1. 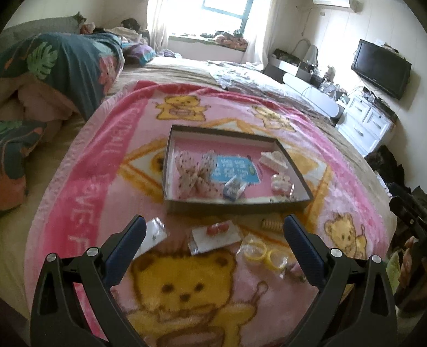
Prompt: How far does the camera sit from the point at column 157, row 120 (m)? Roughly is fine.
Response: 0.47 meters

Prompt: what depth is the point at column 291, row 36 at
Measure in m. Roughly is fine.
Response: 2.03 meters

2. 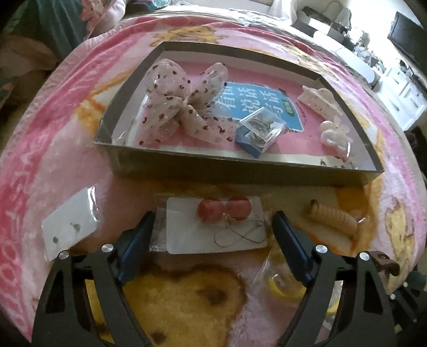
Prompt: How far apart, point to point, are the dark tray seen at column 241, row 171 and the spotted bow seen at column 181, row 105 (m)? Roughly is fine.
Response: 0.08 meters

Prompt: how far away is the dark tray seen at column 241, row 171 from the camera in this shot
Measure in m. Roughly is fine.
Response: 0.11 meters

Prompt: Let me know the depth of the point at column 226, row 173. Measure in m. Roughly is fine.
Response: 0.12 meters

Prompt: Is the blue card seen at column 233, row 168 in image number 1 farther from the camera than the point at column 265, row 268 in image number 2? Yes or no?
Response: yes

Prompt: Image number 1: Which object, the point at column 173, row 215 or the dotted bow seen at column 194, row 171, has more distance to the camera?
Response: the dotted bow seen at column 194, row 171

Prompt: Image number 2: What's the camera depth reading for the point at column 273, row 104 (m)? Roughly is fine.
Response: 0.20 meters

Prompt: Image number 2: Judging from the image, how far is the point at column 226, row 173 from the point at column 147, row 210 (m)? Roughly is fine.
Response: 0.06 meters

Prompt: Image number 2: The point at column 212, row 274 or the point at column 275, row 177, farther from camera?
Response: the point at column 275, row 177

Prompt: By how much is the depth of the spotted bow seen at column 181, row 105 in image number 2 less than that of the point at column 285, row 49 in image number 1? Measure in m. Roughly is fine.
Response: 2.11 meters

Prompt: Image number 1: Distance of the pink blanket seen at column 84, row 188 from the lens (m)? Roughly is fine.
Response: 0.26 meters

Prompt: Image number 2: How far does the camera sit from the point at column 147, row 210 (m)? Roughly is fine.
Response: 0.11 meters

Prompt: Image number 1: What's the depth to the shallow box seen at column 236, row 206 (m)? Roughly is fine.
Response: 0.27 meters

